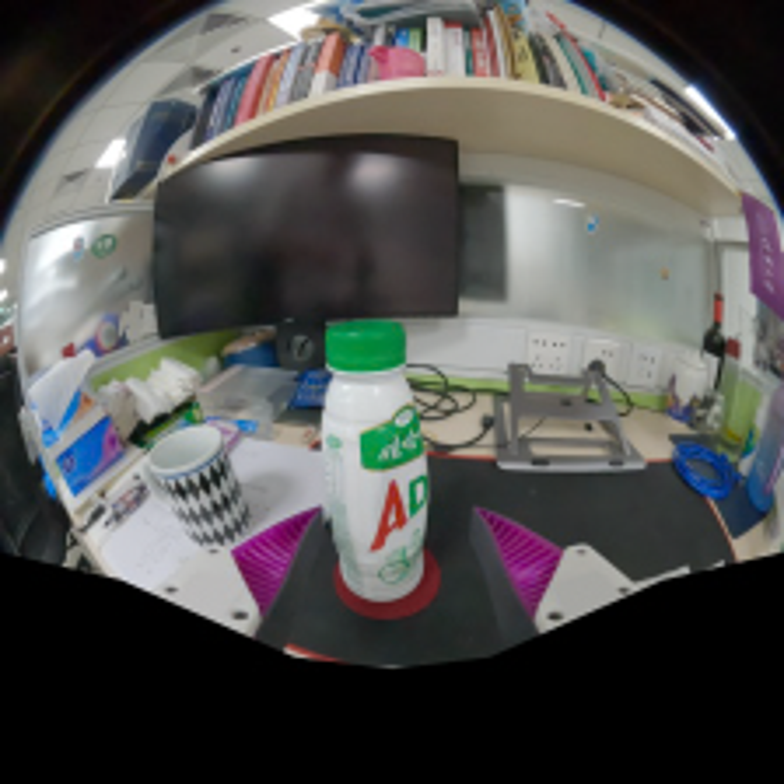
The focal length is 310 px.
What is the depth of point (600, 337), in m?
0.481
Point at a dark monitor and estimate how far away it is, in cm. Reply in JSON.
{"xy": [337, 225], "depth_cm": 41.9}
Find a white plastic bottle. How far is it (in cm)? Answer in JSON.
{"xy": [372, 449], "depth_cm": 12.4}
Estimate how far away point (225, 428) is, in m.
0.396
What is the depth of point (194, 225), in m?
0.374
